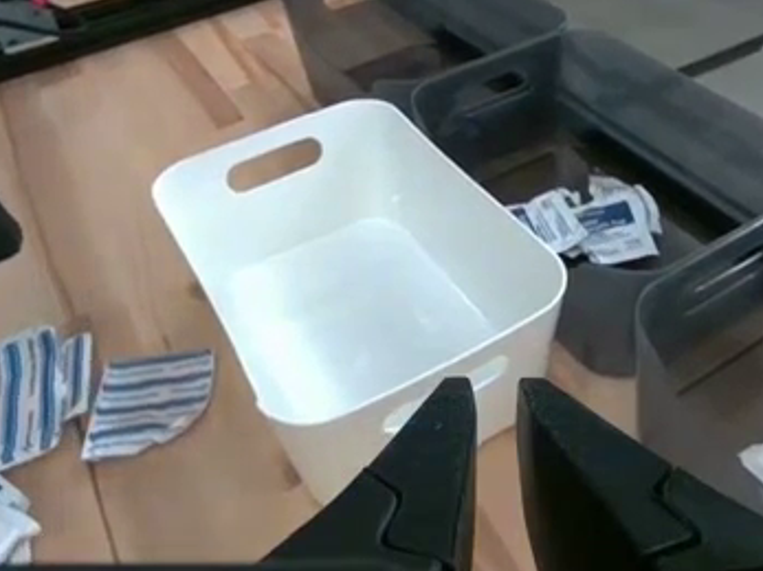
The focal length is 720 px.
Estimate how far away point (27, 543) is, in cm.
31.3
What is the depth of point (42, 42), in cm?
63.7
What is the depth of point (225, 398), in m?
0.365
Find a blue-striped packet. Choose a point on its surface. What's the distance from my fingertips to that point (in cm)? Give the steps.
Where the fingertips would meet: at (511, 417), depth ≈ 10.9 cm
Blue-striped packet: at (155, 389), depth ≈ 37.0 cm
Forward = object depth - fingertip depth = 37.0 - 10.9 = 26.1 cm
Right of the fingertips ≈ -16.0 cm
Down from the fingertips ≈ 3.0 cm
Straight-line distance = √(forward² + right² + down²) = √(26.1² + (-16.0)² + 3.0²) = 30.8 cm
